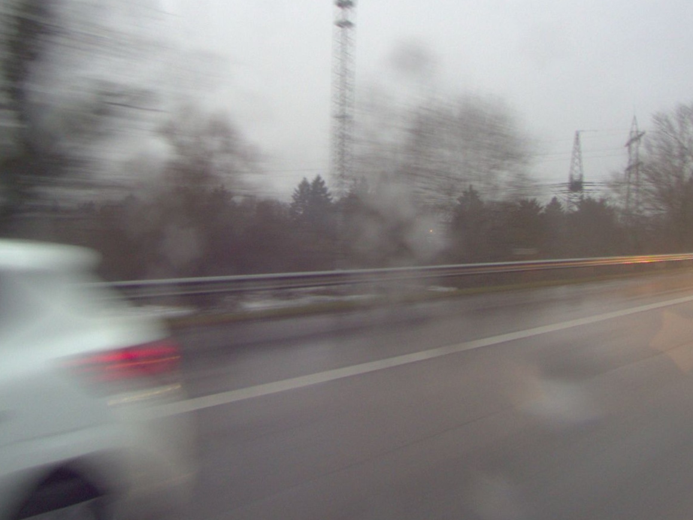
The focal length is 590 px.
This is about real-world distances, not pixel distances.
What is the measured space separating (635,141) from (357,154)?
32.9m

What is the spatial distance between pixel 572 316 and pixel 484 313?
153 centimetres

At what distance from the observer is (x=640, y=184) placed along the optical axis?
41329 mm

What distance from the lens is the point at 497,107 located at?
992 inches

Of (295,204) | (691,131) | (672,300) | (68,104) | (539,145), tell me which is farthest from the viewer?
(691,131)

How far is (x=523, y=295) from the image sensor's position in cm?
1497

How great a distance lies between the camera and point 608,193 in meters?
46.3

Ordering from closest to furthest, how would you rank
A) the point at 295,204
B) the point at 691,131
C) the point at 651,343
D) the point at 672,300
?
1. the point at 651,343
2. the point at 672,300
3. the point at 295,204
4. the point at 691,131

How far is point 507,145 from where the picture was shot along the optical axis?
26.6m

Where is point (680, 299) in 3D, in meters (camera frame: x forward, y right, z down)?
(14.76, 7.65, 0.86)

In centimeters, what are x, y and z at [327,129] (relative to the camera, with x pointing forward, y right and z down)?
(2048, -70, -437)

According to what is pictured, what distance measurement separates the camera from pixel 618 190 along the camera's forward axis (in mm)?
44312

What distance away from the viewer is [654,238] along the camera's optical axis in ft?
135

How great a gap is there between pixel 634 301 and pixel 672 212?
3207cm

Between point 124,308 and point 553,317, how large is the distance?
9.67 m

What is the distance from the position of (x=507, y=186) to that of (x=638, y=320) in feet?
55.2

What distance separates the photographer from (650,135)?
150ft

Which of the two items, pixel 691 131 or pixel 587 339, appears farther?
pixel 691 131

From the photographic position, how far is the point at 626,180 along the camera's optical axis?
149ft

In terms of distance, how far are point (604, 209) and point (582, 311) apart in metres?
36.2

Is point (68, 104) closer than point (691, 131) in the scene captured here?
Yes

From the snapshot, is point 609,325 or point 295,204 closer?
point 609,325

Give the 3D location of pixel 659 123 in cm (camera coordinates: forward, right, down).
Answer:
(4693, 2326, -992)
